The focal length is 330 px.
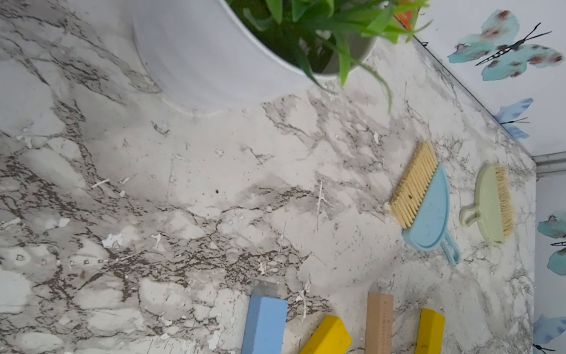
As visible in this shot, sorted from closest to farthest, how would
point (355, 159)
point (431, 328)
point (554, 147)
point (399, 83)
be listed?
point (355, 159) → point (431, 328) → point (399, 83) → point (554, 147)

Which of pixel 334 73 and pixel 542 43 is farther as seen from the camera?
pixel 542 43

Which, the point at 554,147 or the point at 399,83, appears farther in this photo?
the point at 554,147

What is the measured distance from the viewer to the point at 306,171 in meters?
0.318

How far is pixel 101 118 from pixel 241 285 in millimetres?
153

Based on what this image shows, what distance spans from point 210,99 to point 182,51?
0.039 meters

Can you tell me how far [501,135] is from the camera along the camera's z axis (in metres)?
0.644

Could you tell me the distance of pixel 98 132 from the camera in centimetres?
20.0

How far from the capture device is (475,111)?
581 mm

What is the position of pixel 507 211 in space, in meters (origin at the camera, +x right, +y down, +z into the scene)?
(0.367, 0.057, 0.601)

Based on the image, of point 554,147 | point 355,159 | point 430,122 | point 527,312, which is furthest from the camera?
point 554,147

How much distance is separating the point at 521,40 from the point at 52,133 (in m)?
0.573

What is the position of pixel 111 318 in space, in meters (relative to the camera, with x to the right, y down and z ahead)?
(-0.108, 0.084, 0.191)

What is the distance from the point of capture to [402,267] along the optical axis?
16.01 inches

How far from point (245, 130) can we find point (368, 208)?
17.1 centimetres

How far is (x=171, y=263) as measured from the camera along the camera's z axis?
0.221 metres

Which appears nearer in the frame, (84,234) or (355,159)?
(84,234)

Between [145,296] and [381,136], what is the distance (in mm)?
308

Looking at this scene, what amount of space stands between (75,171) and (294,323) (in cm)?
21.0

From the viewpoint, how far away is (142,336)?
0.202m

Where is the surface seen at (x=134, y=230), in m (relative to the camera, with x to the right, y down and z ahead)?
(-0.099, 0.034, 0.207)

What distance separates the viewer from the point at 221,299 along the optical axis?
0.797 ft

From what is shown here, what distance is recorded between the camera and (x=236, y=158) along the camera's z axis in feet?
0.879
